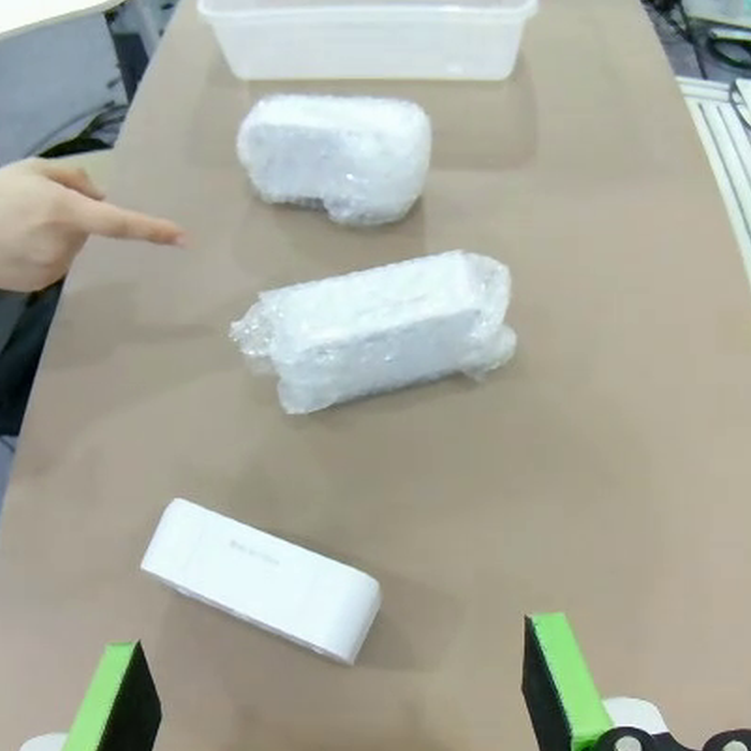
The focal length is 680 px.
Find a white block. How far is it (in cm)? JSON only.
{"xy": [283, 589], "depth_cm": 36.6}
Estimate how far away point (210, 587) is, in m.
0.371
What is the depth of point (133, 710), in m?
0.128
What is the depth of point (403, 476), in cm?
46.0
